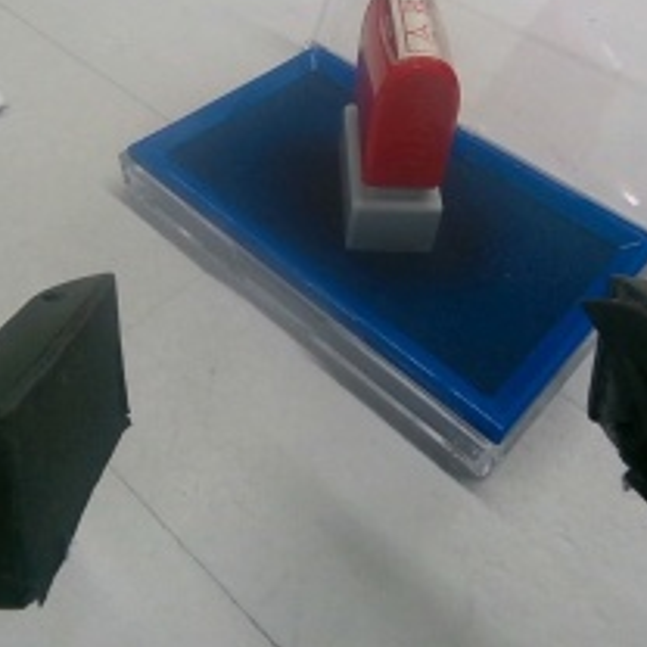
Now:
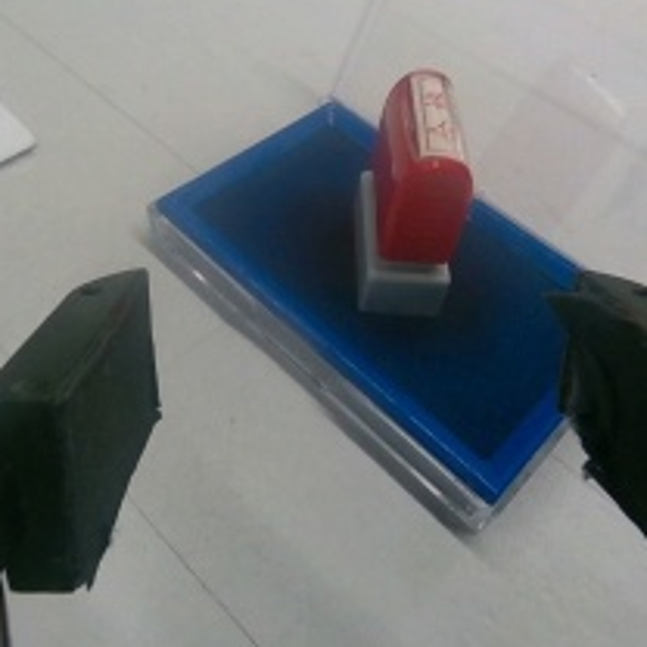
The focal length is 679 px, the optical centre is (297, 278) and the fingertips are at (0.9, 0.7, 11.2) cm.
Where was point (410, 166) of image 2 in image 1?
[389, 72]
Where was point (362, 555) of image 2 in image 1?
[355, 506]
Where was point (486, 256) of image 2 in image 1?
[484, 189]
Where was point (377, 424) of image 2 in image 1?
[372, 369]
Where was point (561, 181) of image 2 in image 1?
[561, 121]
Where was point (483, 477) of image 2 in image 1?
[488, 415]
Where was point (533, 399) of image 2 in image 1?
[538, 333]
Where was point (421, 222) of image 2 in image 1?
[404, 136]
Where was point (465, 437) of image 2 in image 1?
[466, 375]
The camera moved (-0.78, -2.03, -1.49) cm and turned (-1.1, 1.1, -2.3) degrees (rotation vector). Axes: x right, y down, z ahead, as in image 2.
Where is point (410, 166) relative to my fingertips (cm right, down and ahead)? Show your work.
Same point in image 1: (389, 72)
Lens distortion: small
With the camera's turn undone = (389, 72) rotated by (1.1, -1.1, 2.3) degrees = (385, 62)
Shift in y = 62 - 166 = -104 px
Pixels from centre = 62 - 278 = -216 px
Depth = (focal length * move down - pixels from centre * move ahead) / shift = (679 * (-2.03) - (-216) * (-1.49)) / (-104) = (-1378.37 - 321.84) / (-104) = -1700.21 / (-104) = 16.3 cm
Right of the camera = (x - centre x) * depth / focal length = (410 - 297) * 16.3 / 679 = 2.7 cm
Down from the camera = (y - centre y) * depth / focal length = (166 - 278) * 16.3 / 679 = -2.7 cm
From the fingertips = (right, down, depth) - fingertips = (2.7, -2.7, 16.3) - (0.9, 0.7, 11.2) = (1.8, -3.4, 5.1) cm
Between the fingers? no
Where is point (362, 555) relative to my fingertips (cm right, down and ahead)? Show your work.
Same point in image 1: (355, 506)
Lens distortion: small
With the camera's turn undone = (355, 506) rotated by (1.1, -1.1, 2.3) degrees = (333, 493)
Shift in y = 493 - 555 = -62 px
Pixels from centre = 493 - 278 = 215 px
Depth = (focal length * move down - pixels from centre * move ahead) / shift = (679 * (-2.03) - 215 * (-1.49)) / (-62) = (-1378.37 - (-320.35)) / (-62) = -1058.02 / (-62) = 17.1 cm
Right of the camera = (x - centre x) * depth / focal length = (362 - 297) * 17.1 / 679 = 1.6 cm
Down from the camera = (y - centre y) * depth / focal length = (555 - 278) * 17.1 / 679 = 7.0 cm
From the fingertips = (right, down, depth) - fingertips = (1.6, 7.0, 17.1) - (0.9, 0.7, 11.2) = (0.7, 6.3, 5.9) cm
Between the fingers? no
